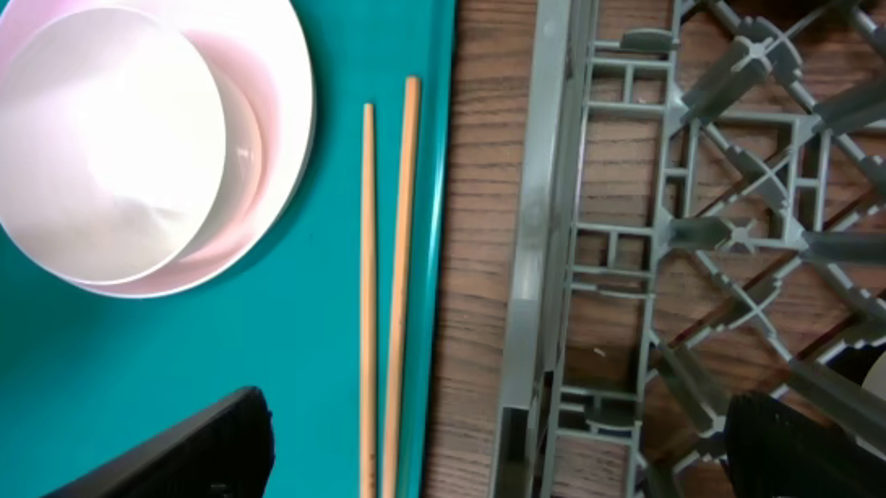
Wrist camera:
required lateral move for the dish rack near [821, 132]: Right
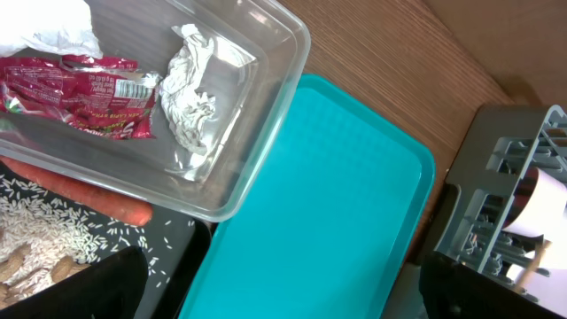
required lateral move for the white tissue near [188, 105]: Left
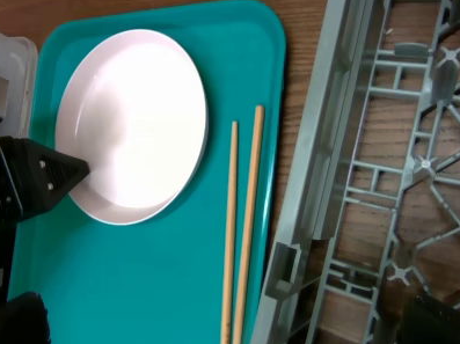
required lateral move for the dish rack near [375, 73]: Right
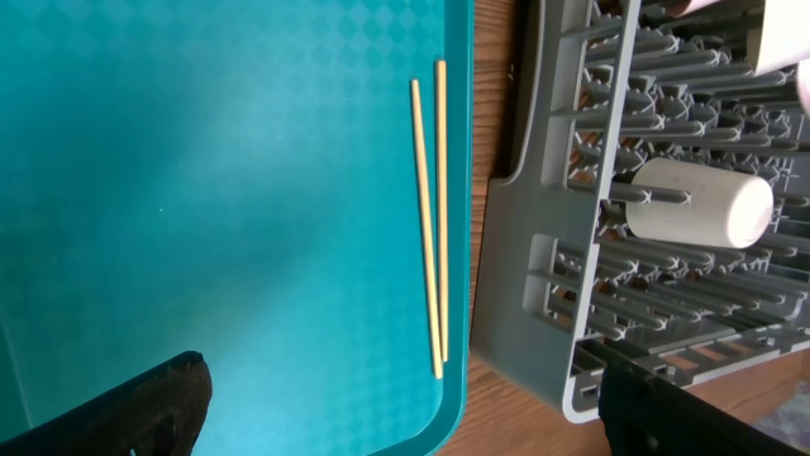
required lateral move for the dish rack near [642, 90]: Right
